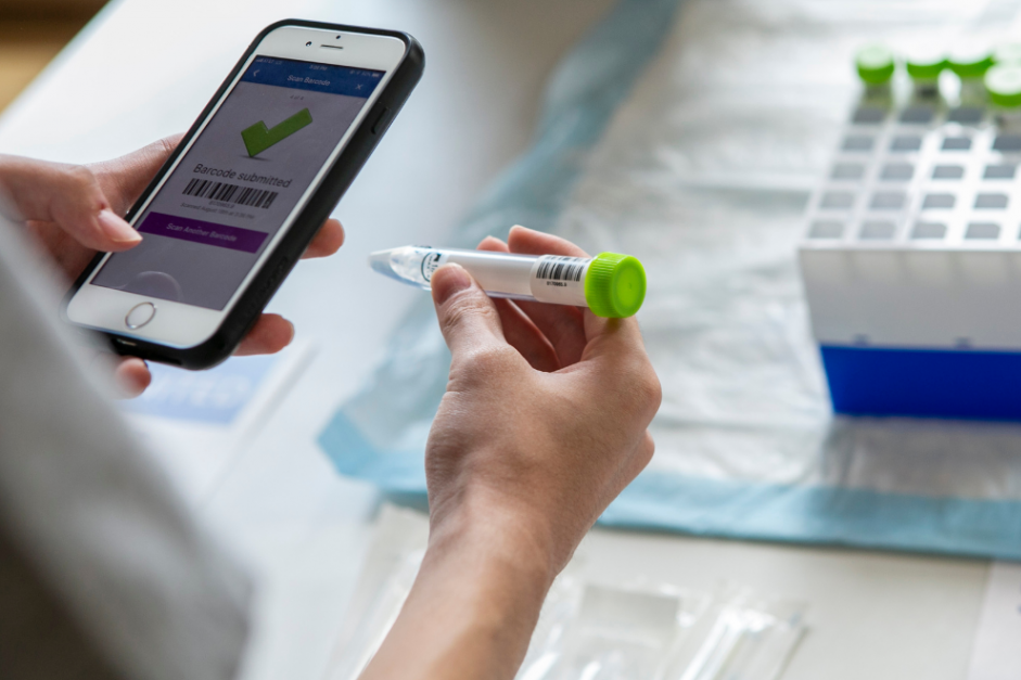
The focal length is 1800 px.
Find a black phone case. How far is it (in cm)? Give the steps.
Pixel: (297, 228)
Opposite edges: (158, 361), (409, 37)
Span in pixels = √((409 − 158)² + (361 − 37)²) = 410 px
Actual span ≈ 13.1 cm
Distance = focal length × actual span ÷ span in pixels = 1800 × 13.1 ÷ 410 = 57.5 cm
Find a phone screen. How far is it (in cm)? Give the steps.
Pixel: (239, 181)
Opposite edges: (143, 293), (339, 65)
Span in pixels = √((339 − 143)² + (293 − 65)²) = 301 px
Actual span ≈ 9.8 cm
Distance = focal length × actual span ÷ span in pixels = 1800 × 9.8 ÷ 301 = 58.6 cm
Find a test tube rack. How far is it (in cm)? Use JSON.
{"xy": [986, 257], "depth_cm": 74.5}
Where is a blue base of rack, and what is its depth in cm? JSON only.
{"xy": [988, 381], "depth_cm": 78.9}
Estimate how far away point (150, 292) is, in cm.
58.2
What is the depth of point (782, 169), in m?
0.997
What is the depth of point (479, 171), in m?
1.056
